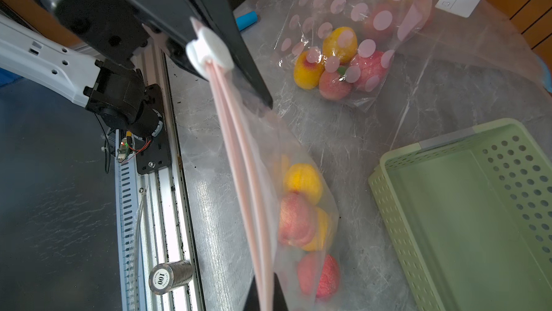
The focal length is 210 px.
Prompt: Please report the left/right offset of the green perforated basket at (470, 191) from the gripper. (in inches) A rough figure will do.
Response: right 14

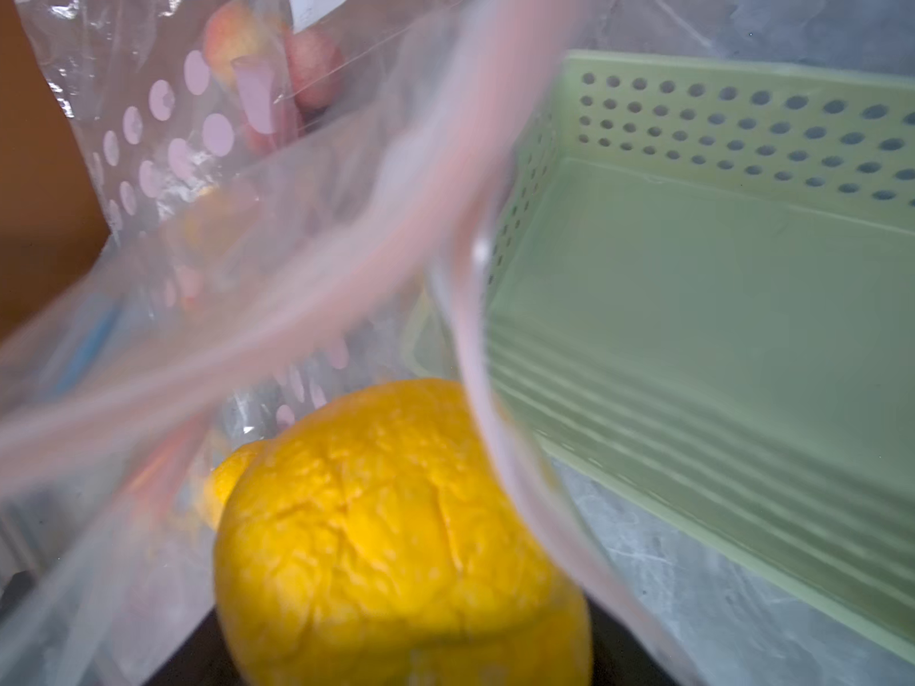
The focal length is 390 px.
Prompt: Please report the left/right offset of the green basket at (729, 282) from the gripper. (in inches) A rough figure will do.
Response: right 8

